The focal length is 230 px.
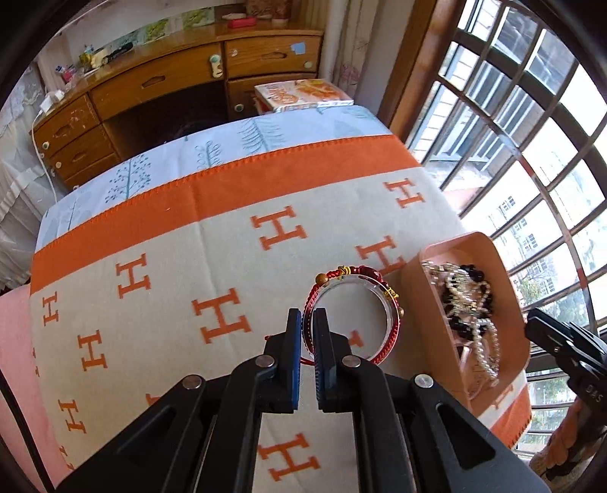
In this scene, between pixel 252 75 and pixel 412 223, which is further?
pixel 252 75

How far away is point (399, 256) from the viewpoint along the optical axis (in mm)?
242

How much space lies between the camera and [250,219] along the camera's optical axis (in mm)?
245

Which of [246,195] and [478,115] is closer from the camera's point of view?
[246,195]

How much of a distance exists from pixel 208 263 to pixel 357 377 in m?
0.192

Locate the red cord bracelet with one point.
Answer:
[353,300]

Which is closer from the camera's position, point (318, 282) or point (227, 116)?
point (318, 282)

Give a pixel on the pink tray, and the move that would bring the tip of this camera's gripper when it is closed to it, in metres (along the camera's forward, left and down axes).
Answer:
(478, 243), offset (0.093, -0.214, -0.052)

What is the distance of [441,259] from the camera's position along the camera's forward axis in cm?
24.2

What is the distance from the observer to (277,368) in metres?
0.077

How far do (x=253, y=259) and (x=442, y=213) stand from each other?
254 millimetres

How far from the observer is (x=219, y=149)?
29.0 centimetres

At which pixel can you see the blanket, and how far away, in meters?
[171, 235], 0.229 meters

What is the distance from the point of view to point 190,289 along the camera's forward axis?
0.684ft

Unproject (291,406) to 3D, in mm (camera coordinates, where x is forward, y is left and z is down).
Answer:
(64, 4, 48)

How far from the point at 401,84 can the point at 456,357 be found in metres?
0.753

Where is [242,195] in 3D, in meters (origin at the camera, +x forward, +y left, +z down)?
(0.257, 0.069, -0.072)

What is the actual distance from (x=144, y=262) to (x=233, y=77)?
2.421 ft

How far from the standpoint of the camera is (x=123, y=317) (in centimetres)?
18.7

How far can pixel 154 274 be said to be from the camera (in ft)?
0.689
